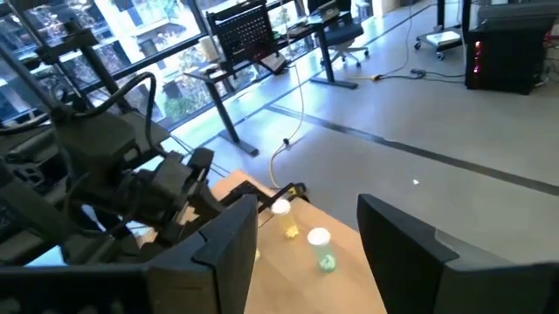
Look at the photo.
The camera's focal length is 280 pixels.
Prompt: From the fingertips, how would one move along the gripper's axes to arrive at the white cap at (319, 235)? (in centimeters) No need to be exact.
Response: Head 3 cm to the right, 16 cm down and 20 cm forward.

